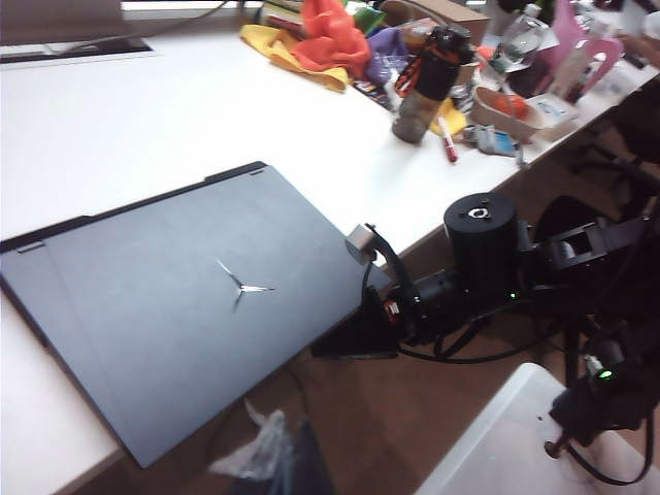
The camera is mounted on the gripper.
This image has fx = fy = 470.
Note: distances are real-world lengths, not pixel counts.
line length pixel (358, 351) to pixel (554, 185): 272.5 centimetres
line length pixel (166, 433) to pixel (30, 266): 20.9 centimetres
line length pixel (457, 391) to pixel (373, 197): 98.1 centimetres
sensor-to-pixel (358, 351) distance: 45.4 centimetres
depth separation pixel (373, 197) to pixel (457, 391): 75.1 centimetres
